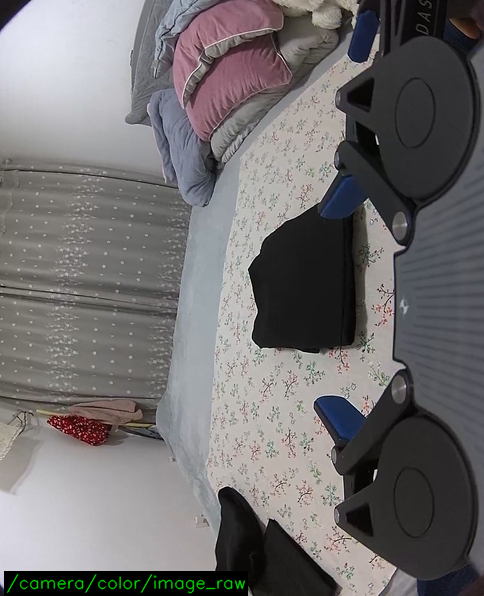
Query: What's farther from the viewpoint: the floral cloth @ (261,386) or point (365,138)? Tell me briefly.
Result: Farther: the floral cloth @ (261,386)
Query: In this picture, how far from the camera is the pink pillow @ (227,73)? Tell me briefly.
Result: It's roughly 0.570 metres from the lens.
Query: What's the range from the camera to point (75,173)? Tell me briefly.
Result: Depth: 1.975 metres.
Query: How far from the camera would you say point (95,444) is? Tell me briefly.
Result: Maybe 1.966 metres.
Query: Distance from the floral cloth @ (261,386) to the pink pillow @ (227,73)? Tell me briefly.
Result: Somewhere around 0.834 metres.
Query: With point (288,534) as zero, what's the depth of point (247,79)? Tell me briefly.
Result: About 0.165 metres further away.
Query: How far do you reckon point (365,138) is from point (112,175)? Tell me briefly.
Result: approx 2.718 metres
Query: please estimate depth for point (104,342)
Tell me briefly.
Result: It's 2.187 metres away.
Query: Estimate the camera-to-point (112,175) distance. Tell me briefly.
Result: Close to 2.130 metres.
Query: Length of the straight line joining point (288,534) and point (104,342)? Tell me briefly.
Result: I'd say 2.272 metres.
